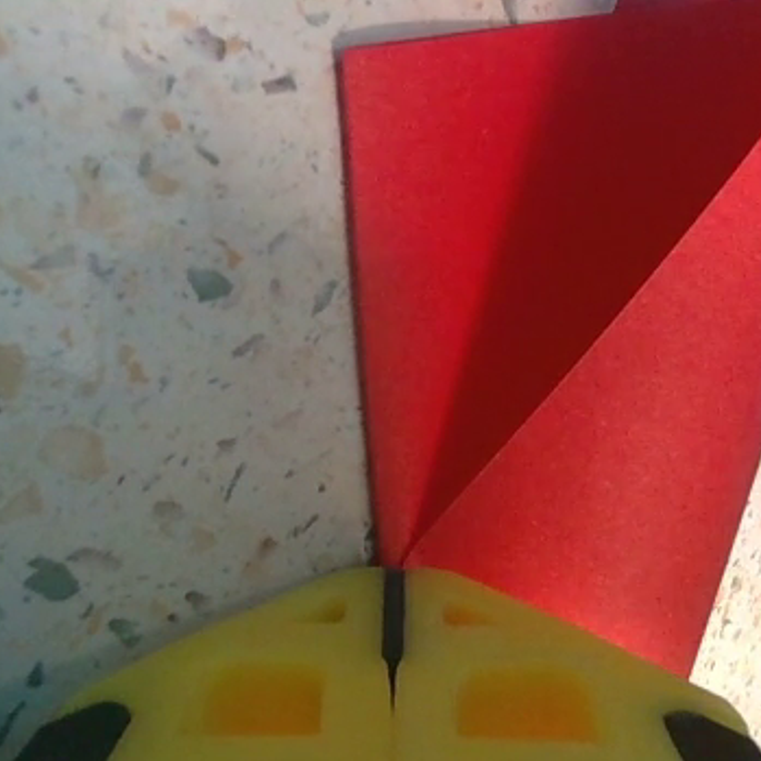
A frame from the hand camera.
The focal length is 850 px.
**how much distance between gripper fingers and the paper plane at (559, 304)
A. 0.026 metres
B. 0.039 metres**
B

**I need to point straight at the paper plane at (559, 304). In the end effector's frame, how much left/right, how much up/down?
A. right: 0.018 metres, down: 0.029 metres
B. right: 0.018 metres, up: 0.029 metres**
B

